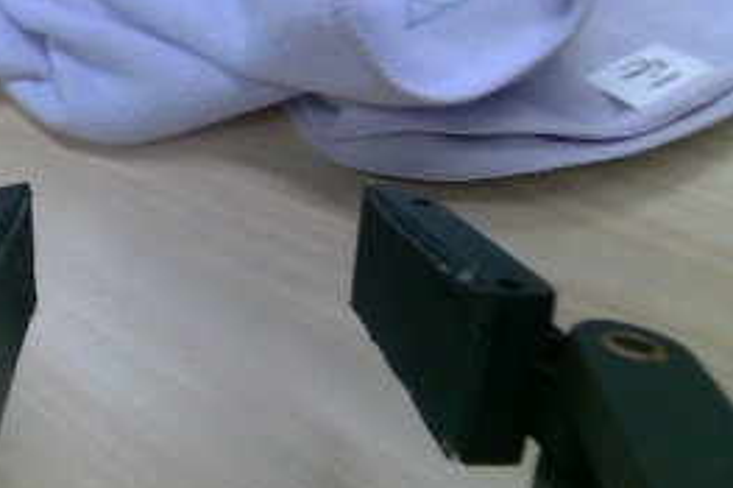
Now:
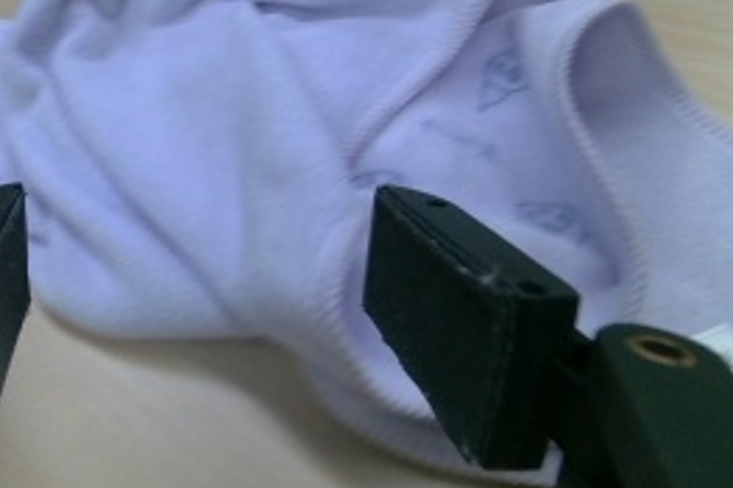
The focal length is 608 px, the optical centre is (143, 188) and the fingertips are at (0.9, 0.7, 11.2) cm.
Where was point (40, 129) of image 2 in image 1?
out of view
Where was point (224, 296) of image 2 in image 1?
[234, 65]
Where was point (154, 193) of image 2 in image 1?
[151, 2]
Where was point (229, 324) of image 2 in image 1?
[243, 85]
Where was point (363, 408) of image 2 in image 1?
[361, 138]
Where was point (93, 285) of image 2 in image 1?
[101, 94]
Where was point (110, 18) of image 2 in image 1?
out of view
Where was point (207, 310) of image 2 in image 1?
[220, 81]
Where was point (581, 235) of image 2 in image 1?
out of view
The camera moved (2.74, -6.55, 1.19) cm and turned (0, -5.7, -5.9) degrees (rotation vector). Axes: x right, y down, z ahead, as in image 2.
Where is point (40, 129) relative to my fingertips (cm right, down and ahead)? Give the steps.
In image 1: out of view, so can't triangulate
Estimated depth ≈ 24.8 cm
Right of the camera = (x - centre x) × depth / focal length = (40 - 143) × 24.8 / 608 = -4.2 cm
Down from the camera = (y - centre y) × depth / focal length = (129 - 188) × 24.8 / 608 = -2.4 cm
Offset = (right, down, depth) - fingertips = (-4.2, -2.4, 24.8) - (0.9, 0.7, 11.2) = (-5.1, -3.1, 13.6) cm
If I closed now, would that point be between the fingertips? no
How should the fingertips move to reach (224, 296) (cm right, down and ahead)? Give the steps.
In image 1: (234, 65)
Lens distortion: small
With the camera's turn undone = (234, 65) rotated by (0, 5.7, 5.9) degrees = (309, 76)
Disparity in y = 76 - 296 = -220 px
Pixels from centre = 76 - 188 = -112 px
Depth = (focal length × move down - pixels from centre × move ahead) / disparity = (608 × (-6.55) - (-112) × 1.19) / (-220) = (-3982.4 - (-133.28)) / (-220) = -3849.12 / (-220) = 17.5 cm
Right of the camera = (x - centre x) × depth / focal length = (224 - 143) × 17.5 / 608 = 2.3 cm
Down from the camera = (y - centre y) × depth / focal length = (296 - 188) × 17.5 / 608 = 3.1 cm
Offset = (right, down, depth) - fingertips = (2.3, 3.1, 17.5) - (0.9, 0.7, 11.2) = (1.4, 2.4, 6.3) cm
If I closed now, would that point be between the fingertips? no
